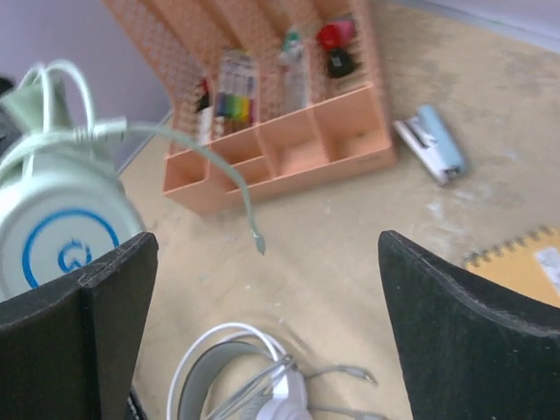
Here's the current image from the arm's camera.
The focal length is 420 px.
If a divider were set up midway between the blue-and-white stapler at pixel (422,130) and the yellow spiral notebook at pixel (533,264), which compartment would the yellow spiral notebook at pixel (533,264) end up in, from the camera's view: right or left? right
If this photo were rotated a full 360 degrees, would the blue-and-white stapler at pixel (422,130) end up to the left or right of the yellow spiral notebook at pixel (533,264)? left
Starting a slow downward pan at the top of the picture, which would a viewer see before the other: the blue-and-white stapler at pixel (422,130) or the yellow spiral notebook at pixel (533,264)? the blue-and-white stapler
